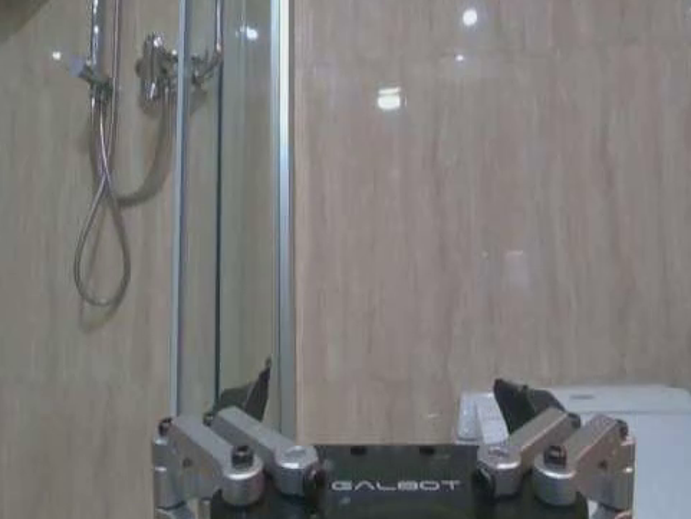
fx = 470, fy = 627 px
Input: For this image, determine the depth of the surface at (x=404, y=61). [cm]
Output: 111.2 cm
Input: What is the depth value of the surface at (x=644, y=35)? [cm]
Output: 106.3 cm
Input: How far does the surface at (x=374, y=265) lie from the point of view of this shot? [cm]
Output: 108.7 cm
Input: What is the distance between the camera and the surface at (x=35, y=29)? [cm]
Output: 113.9 cm
Input: Quick check: how far is the surface at (x=394, y=247) from the surface at (x=404, y=61)? [cm]
Output: 33.9 cm
Input: Tell me how far it is between the surface at (x=479, y=338) and the surface at (x=374, y=265). [cm]
Output: 27.0 cm
